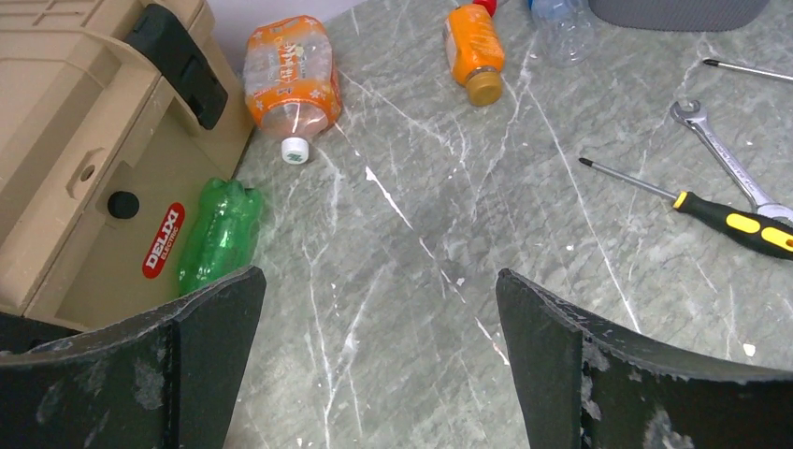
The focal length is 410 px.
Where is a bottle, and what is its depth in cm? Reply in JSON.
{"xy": [293, 97], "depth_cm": 45.1}
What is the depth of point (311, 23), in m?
0.501
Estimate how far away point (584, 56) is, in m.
0.491
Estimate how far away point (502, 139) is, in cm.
46.2
